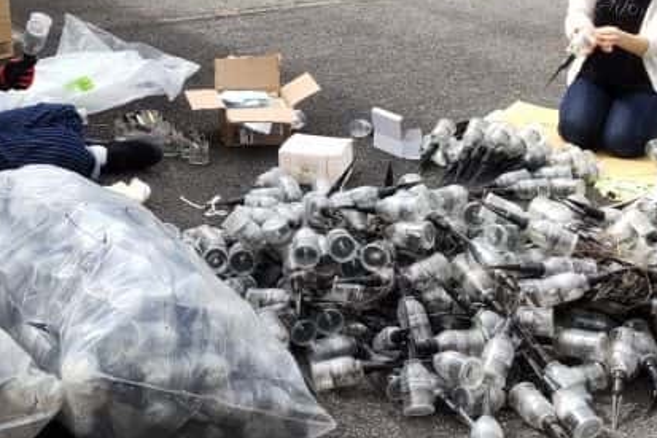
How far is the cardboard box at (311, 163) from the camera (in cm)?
521.9
